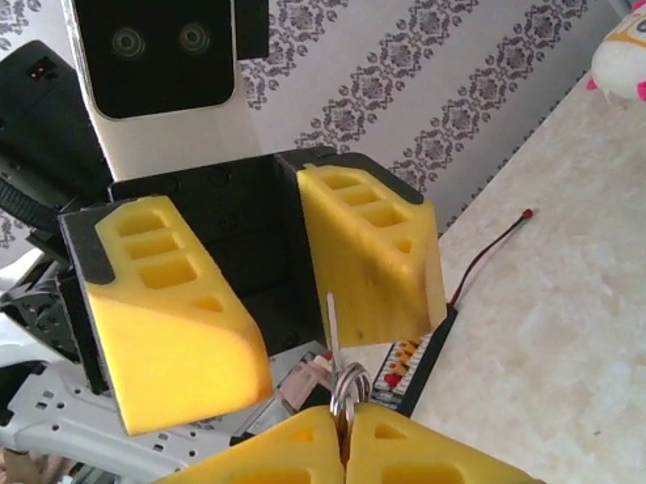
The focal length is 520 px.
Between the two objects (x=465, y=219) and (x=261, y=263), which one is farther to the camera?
(x=465, y=219)

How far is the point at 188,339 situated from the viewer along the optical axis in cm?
9.6

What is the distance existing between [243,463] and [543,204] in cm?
60.5

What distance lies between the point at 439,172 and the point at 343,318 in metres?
0.67

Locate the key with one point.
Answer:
[330,314]

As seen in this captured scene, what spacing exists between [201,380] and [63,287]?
0.263 feet

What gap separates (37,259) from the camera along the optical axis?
0.31m

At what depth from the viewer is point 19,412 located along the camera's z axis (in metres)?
0.43

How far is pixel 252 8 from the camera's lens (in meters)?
0.16

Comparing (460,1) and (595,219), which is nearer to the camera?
(595,219)

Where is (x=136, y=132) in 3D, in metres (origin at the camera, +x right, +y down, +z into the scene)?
(-0.057, -0.034, 0.159)

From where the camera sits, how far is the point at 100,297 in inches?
3.92

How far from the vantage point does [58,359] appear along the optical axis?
0.32m

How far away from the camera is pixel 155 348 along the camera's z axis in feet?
0.32

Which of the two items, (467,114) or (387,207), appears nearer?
(387,207)

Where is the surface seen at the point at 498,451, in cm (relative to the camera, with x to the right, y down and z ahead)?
(15.3, 18.4, 44.4)

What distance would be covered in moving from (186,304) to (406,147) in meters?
0.69

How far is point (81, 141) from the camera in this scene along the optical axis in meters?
0.21
